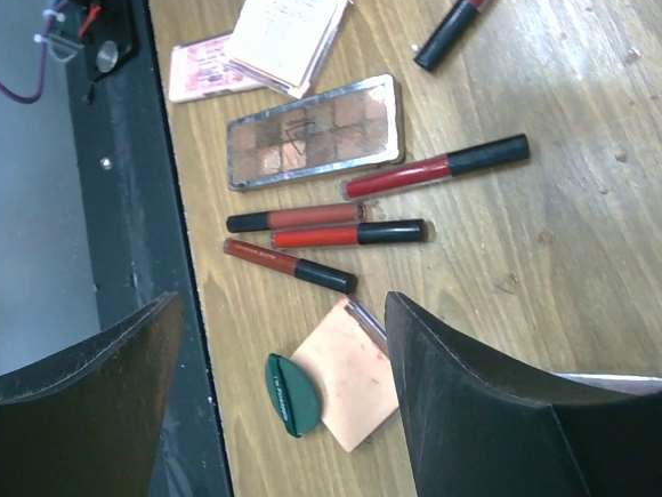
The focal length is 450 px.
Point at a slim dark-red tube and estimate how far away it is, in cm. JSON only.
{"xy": [429, 169], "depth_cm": 24.4}
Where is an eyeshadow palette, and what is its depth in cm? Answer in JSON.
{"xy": [340, 129], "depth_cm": 27.7}
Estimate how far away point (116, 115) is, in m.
0.418
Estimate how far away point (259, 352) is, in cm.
31.6
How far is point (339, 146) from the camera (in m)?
0.278
